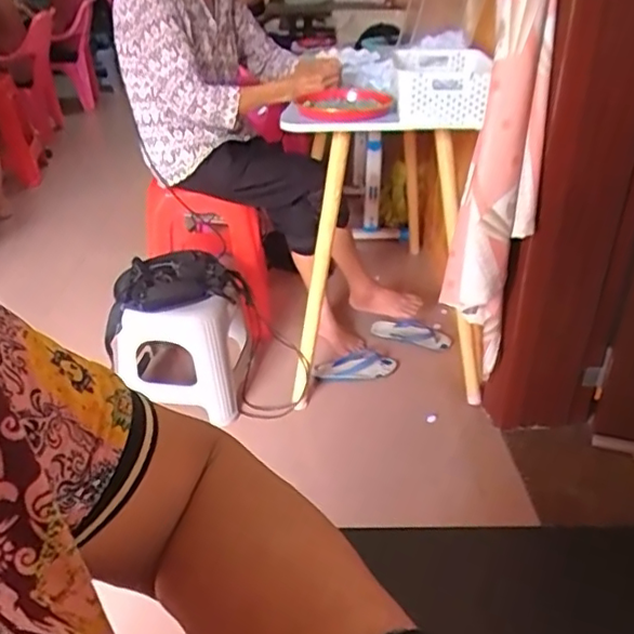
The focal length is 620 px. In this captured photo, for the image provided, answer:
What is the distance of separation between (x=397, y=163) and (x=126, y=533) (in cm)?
230.8

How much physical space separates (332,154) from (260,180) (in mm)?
294

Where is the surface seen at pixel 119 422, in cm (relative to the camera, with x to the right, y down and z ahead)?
(-9.2, 4.9, 29.2)

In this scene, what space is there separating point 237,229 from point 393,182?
991mm

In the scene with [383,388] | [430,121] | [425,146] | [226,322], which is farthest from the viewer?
[425,146]

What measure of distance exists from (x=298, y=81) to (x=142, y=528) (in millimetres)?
1374

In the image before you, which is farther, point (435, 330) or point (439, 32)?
point (435, 330)

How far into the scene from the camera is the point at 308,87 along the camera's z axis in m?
1.50

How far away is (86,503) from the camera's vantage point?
27.0 centimetres

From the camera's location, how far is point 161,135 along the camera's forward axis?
1.58m

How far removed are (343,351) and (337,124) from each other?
28.68 inches

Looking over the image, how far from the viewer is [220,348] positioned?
1.54 m

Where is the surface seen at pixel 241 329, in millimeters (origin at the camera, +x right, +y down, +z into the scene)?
(-210, 35, 1745)

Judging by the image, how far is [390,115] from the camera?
4.332ft

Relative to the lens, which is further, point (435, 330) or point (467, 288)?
point (435, 330)

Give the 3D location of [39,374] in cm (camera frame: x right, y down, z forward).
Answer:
(-11.6, 2.4, 26.0)

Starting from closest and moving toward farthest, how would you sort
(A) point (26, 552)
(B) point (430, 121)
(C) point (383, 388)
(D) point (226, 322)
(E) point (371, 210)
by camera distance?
(A) point (26, 552)
(B) point (430, 121)
(D) point (226, 322)
(C) point (383, 388)
(E) point (371, 210)

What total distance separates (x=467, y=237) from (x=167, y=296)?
0.74m

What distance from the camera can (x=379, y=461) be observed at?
1683 mm

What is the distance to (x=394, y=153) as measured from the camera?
251.8 cm

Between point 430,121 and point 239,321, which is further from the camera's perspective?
point 239,321

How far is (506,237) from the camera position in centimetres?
128.2

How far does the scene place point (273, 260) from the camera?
2354 millimetres
